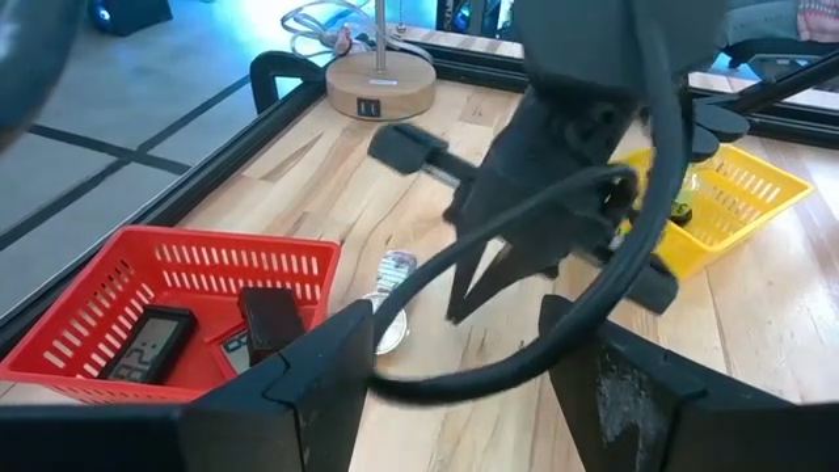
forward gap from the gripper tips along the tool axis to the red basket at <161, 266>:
17.4 cm
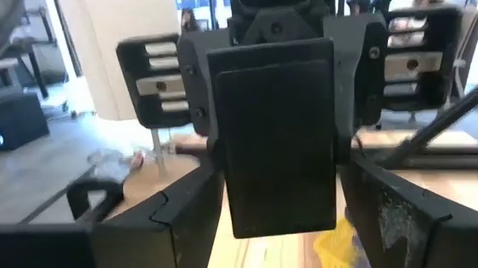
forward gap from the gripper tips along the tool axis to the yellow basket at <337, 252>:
14.0 cm
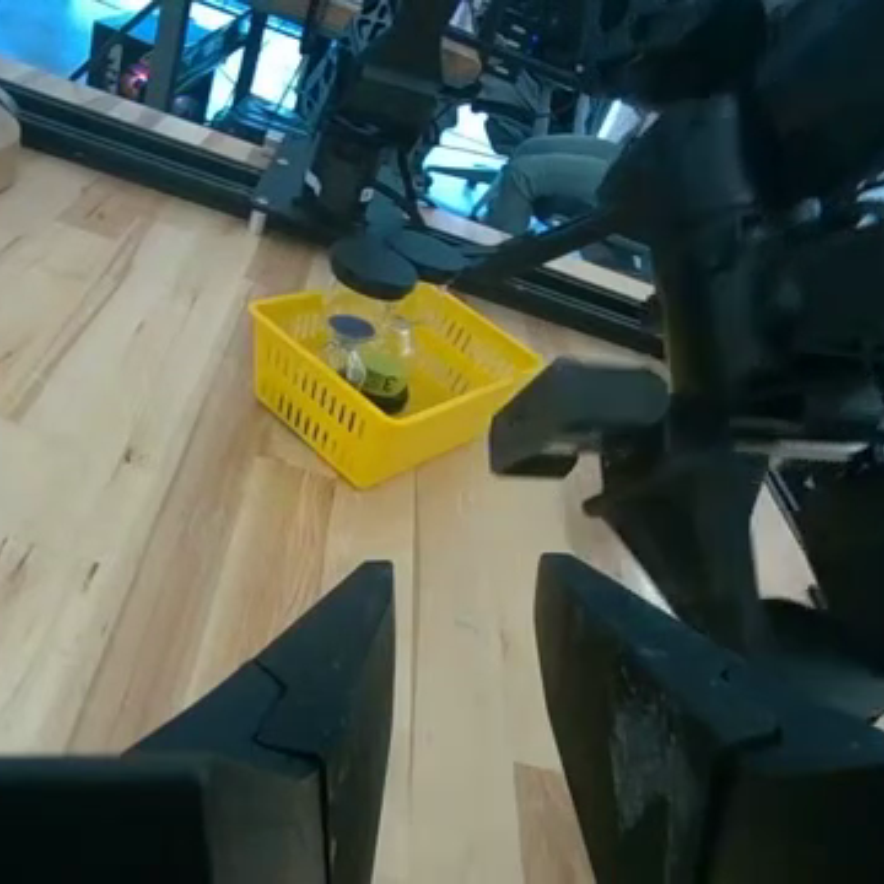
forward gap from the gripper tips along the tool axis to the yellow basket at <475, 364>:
39.7 cm
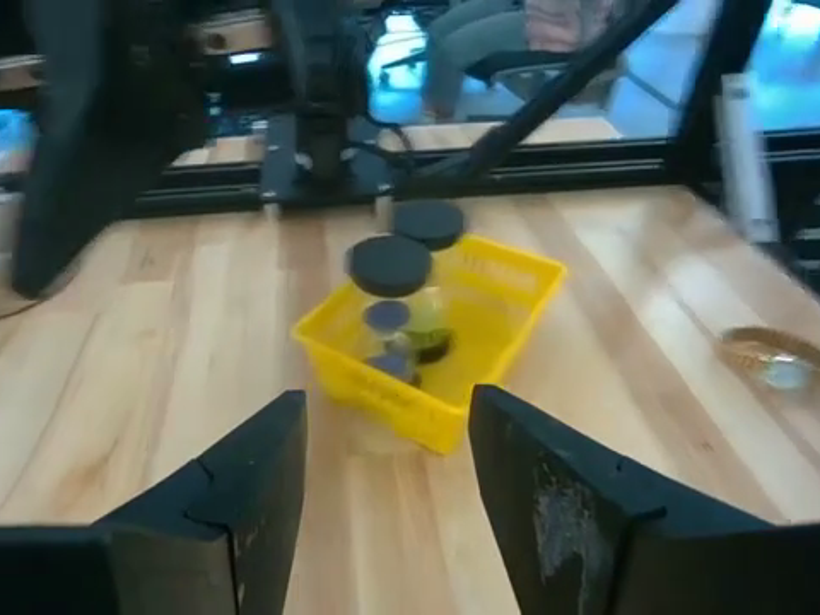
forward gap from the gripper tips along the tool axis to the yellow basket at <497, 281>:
27.5 cm
